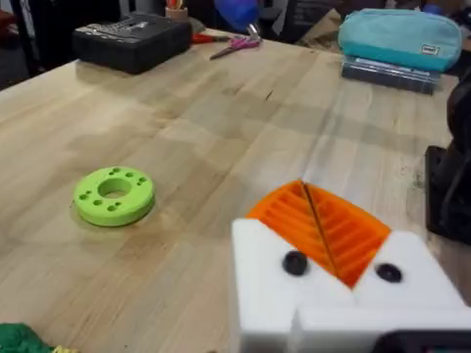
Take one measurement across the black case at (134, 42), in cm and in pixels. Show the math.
Actual size ≈ 26.3 cm
Endpoints: (79, 58), (190, 28)
Size in pixels = sqrt((190 - 79)^2 + (58 - 28)^2) = 115 px
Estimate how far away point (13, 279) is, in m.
0.33
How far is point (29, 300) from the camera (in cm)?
31.3
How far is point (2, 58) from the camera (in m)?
3.00
